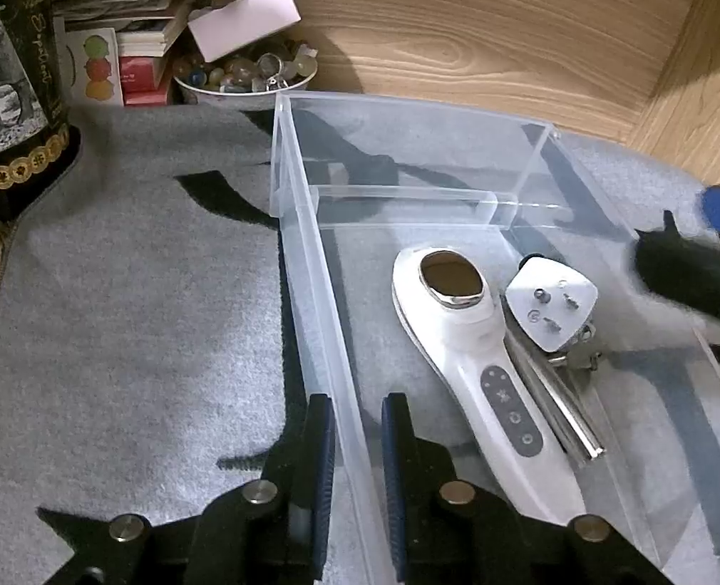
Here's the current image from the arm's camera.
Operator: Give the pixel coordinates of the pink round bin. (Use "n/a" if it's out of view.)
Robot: n/a
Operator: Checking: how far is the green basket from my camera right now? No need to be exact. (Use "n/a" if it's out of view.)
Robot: n/a
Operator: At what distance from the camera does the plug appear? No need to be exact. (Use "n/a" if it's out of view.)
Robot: 18 cm
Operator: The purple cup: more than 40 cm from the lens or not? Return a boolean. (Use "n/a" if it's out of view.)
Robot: n/a
